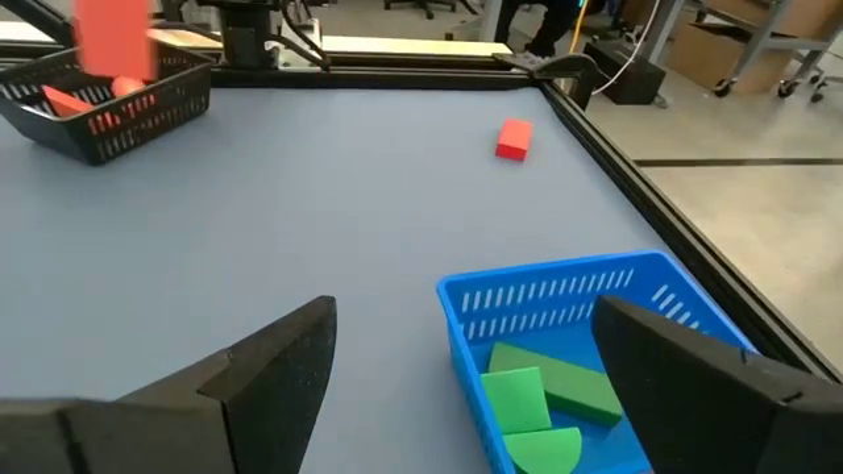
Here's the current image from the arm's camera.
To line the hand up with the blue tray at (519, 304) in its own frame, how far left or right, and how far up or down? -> right 46 mm, down 71 mm
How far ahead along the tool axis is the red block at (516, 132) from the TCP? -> 356 mm
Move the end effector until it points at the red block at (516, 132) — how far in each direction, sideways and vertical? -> right 85 mm, up 4 mm
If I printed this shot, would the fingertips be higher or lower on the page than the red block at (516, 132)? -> lower
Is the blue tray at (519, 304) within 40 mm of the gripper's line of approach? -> no
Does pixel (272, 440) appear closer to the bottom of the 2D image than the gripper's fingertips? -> yes
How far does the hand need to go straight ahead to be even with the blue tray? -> 129 mm
